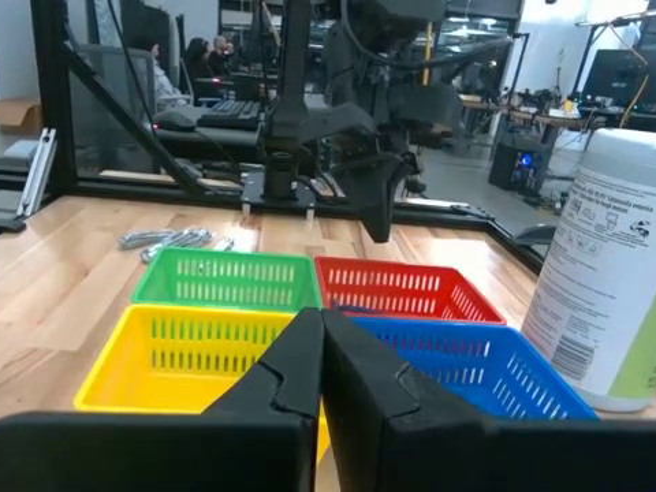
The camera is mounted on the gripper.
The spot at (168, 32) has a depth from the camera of 3.761 m.
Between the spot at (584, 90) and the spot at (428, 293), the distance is 4.464 m.
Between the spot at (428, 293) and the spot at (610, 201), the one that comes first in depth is the spot at (610, 201).
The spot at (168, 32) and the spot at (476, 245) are 3.921 m apart.
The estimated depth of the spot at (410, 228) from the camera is 0.769 m.
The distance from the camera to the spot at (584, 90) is 4.127 m.
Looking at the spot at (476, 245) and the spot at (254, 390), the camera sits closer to the spot at (254, 390).
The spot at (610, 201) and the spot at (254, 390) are 0.355 m apart.
